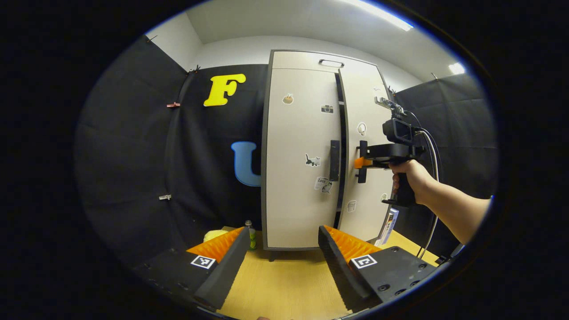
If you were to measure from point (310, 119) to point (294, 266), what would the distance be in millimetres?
698

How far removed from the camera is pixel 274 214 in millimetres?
467

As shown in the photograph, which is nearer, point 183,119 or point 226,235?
point 226,235

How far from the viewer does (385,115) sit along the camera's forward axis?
17.23 inches

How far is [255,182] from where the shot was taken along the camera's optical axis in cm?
83.1

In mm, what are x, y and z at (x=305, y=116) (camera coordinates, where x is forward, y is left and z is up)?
(446, -71, 172)

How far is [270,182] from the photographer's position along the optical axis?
1.500 ft

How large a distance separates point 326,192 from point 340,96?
0.40 metres

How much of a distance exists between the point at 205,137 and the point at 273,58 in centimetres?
65.4

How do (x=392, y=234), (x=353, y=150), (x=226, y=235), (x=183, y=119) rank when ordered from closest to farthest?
1. (x=226, y=235)
2. (x=353, y=150)
3. (x=392, y=234)
4. (x=183, y=119)

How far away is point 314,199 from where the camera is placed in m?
0.46

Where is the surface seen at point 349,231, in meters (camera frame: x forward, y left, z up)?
(0.439, -0.248, -0.299)

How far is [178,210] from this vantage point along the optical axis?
2.463 feet

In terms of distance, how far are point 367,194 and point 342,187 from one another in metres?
0.11

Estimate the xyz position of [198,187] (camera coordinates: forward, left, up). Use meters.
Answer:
(0.808, 0.564, -0.191)

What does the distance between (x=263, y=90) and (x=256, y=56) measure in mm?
407

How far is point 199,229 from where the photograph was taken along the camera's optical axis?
2.690ft

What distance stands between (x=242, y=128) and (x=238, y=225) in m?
0.72

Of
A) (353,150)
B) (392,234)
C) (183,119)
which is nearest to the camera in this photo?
(353,150)

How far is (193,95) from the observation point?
76.1 centimetres

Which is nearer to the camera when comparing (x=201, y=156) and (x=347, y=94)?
(x=347, y=94)

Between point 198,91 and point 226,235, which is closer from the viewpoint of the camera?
point 226,235

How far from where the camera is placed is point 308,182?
459mm
